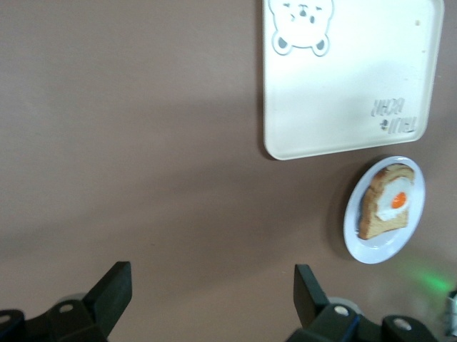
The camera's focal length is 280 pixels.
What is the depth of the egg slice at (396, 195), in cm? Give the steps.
True size ≈ 9.1 cm
Opposite edges: (384, 221), (405, 177)
Apparent size = √((405 - 384)² + (221 - 177)²) = 49 px
Depth = focal length × true size / apparent size = 280 × 9.1 / 49 = 52.0 cm
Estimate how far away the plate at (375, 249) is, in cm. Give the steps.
True size ≈ 21.6 cm
Opposite edges: (360, 261), (407, 158)
Apparent size = √((407 - 360)² + (261 - 158)²) = 113 px
Depth = focal length × true size / apparent size = 280 × 21.6 / 113 = 53.5 cm
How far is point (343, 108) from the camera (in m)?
0.47
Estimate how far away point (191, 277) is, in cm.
42.5
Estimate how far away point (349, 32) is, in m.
0.44
